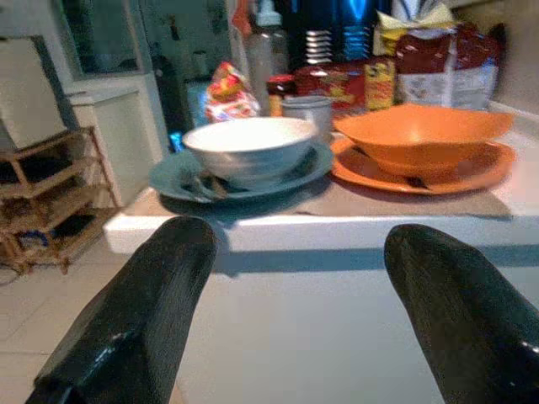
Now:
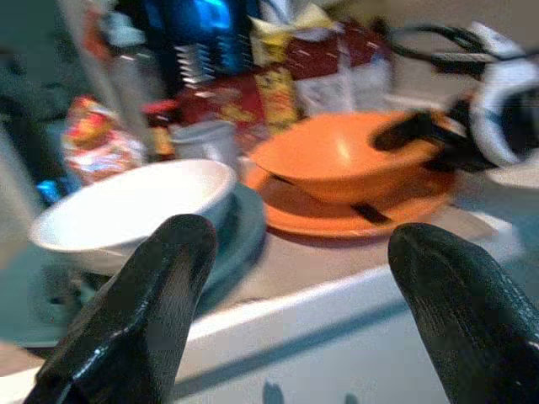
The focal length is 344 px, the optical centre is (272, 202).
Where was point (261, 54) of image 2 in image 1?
[379, 46]
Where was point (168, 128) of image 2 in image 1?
[283, 97]
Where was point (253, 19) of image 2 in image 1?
[380, 14]
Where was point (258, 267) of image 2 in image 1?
[316, 198]
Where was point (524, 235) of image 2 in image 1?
out of view
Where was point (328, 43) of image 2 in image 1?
[438, 43]
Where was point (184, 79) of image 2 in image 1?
[307, 60]
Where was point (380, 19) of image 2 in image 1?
[502, 26]
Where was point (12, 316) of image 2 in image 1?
[161, 184]
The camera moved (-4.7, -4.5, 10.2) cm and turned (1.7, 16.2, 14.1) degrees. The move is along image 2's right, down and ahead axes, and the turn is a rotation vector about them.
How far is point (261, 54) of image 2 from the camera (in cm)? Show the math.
In image 1: (379, 46)
Lens distortion: small
With the camera's turn undone = (379, 46) rotated by (-1.7, -16.2, -14.1) degrees = (241, 54)
Shift in x = 241 - 261 = -20 px
Pixels from centre = 241 - 272 = -31 px
Depth = (focal length * move right - pixels from centre * move ahead) / shift = (344 * (-4.7) - (-31) * 10.2) / (-20) = (-1616.8 - (-316.2)) / (-20) = -1300.6 / (-20) = 65.0 cm
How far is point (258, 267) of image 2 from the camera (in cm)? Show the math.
In image 1: (316, 198)
Lens distortion: small
With the camera's turn undone = (316, 198) rotated by (-1.7, -16.2, -14.1) degrees = (218, 210)
Shift in y = 210 - 267 = -57 px
Pixels from centre = 210 - 202 = 8 px
Depth = (focal length * move down - pixels from centre * move ahead) / shift = (344 * (-4.5) - 8 * 10.2) / (-57) = (-1548 - 81.6) / (-57) = -1629.6 / (-57) = 28.6 cm
